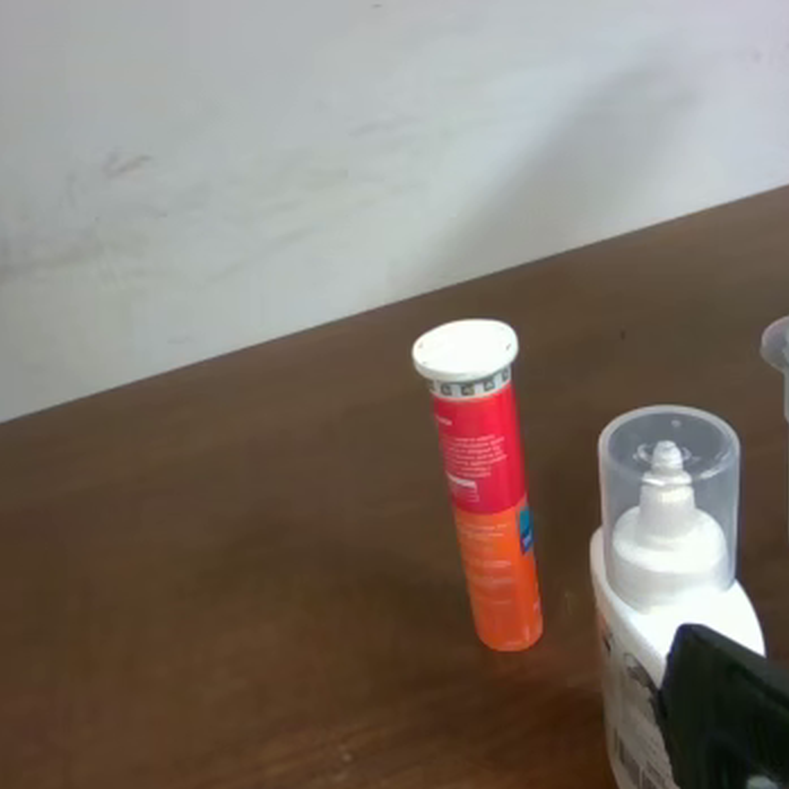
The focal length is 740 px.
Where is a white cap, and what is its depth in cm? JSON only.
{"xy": [665, 444], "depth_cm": 16.7}
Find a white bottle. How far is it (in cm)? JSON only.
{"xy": [661, 550], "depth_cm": 17.8}
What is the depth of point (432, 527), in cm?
37.9
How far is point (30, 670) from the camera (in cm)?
36.4
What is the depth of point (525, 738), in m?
0.27
